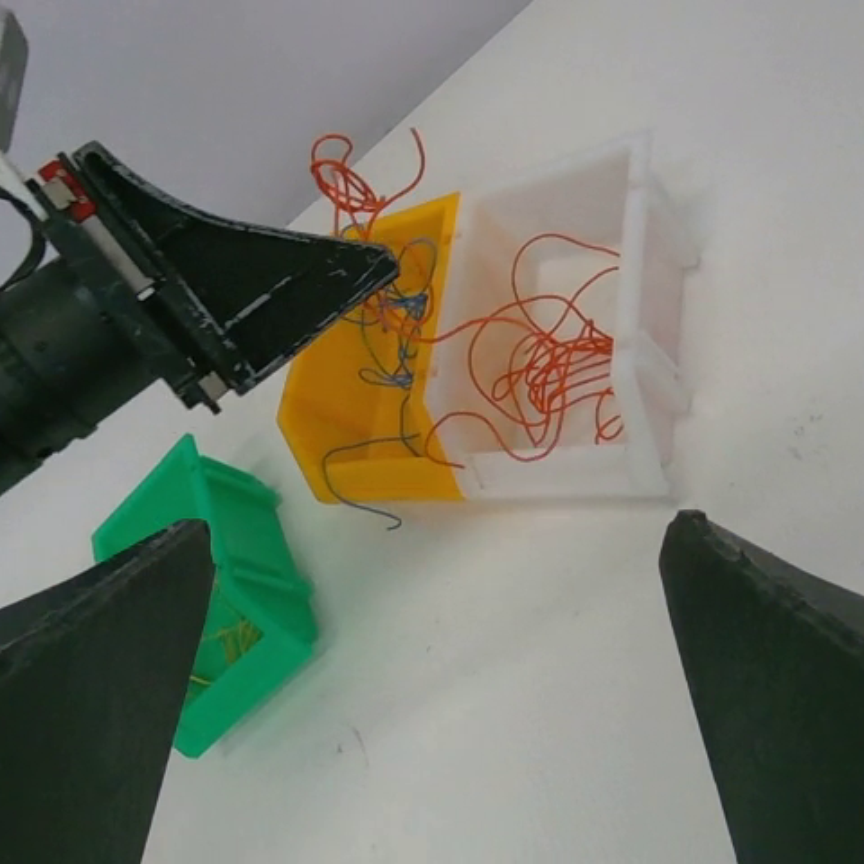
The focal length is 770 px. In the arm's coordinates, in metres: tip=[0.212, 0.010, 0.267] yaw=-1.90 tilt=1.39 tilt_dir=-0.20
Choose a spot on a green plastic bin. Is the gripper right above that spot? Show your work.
Green plastic bin: at (263, 576)
Where the gripper would land: (784, 685)
Offset right in the image: about -0.285 m
Offset up in the image: about 0.085 m
Image right, in the arm's axes = (cos(yaw), sin(yaw)) = (cos(-1.90), sin(-1.90)) = (-0.323, -0.946)
Image up, in the arm's axes = (-sin(yaw), cos(yaw)) = (0.946, -0.323)
Move = offset right * image right + offset up * image up = -0.285 * (-0.323, -0.946) + 0.085 * (0.946, -0.323) = (0.172, 0.242) m
Goal = tip + move = (0.212, 0.010) + (0.172, 0.242) = (0.384, 0.252) m
Length of the move = sqrt(0.172^2 + 0.242^2) = 0.297 m
Lined up (within 0.02 m)? 0.297 >= 0.02, so no
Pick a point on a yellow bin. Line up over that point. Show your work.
Yellow bin: at (337, 413)
Where the gripper would land: (784, 685)
Offset right in the image: about -0.251 m
Offset up in the image: about 0.202 m
Image right, in the arm's axes = (cos(yaw), sin(yaw)) = (cos(-1.90), sin(-1.90)) = (-0.323, -0.946)
Image up, in the arm's axes = (-sin(yaw), cos(yaw)) = (0.946, -0.323)
Move = offset right * image right + offset up * image up = -0.251 * (-0.323, -0.946) + 0.202 * (0.946, -0.323) = (0.272, 0.172) m
Goal = tip + move = (0.212, 0.010) + (0.272, 0.172) = (0.484, 0.182) m
Length of the move = sqrt(0.272^2 + 0.172^2) = 0.322 m
Already lined up (within 0.02 m)? 0.322 >= 0.02, so no
